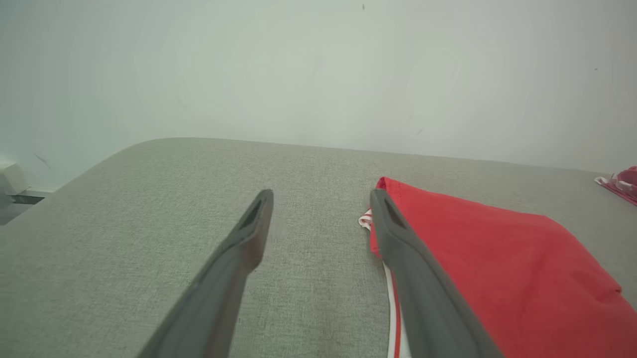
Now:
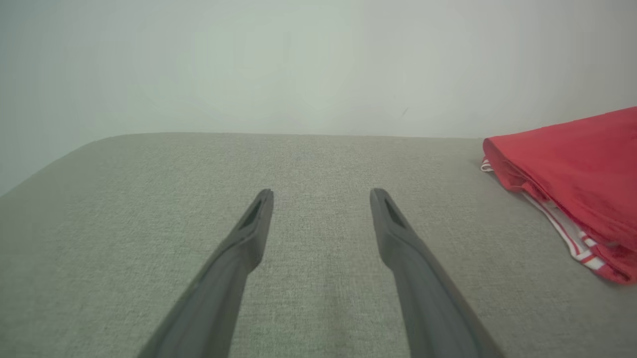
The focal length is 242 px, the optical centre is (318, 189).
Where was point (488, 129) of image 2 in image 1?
[500, 152]
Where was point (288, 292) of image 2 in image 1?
[323, 272]
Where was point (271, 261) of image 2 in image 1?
[309, 248]
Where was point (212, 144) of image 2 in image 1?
[250, 151]
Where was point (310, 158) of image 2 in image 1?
[337, 168]
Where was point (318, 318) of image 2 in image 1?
[348, 293]
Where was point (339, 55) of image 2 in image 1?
[364, 79]
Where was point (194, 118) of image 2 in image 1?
[229, 126]
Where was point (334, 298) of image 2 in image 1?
[360, 279]
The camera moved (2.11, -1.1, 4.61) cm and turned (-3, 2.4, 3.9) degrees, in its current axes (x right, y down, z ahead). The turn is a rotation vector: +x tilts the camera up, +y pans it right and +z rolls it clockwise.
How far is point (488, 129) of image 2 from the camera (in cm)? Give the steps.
Same point in image 1: (500, 152)
Lens distortion: small
Corrected for the turn = (500, 152) rotated by (3, -2.4, -3.9) degrees = (483, 128)
Disparity in x = 483 - 488 = -5 px, too small to triangulate
Depth by eye ~ 60.4 cm
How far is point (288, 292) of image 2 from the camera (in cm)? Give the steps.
Same point in image 1: (323, 272)
Lens distortion: small
Corrected for the turn = (323, 272) rotated by (3, -2.4, -3.9) degrees = (318, 258)
Disparity in y = 258 - 292 = -34 px
Pixels from centre = 258 - 189 = 69 px
Depth = (focal length * move down - pixels from centre * move ahead) / disparity = (242 * (-1.1) - 69 * 4.61) / (-34) = (-266.2 - 318.09) / (-34) = -584.29 / (-34) = 17.2 cm
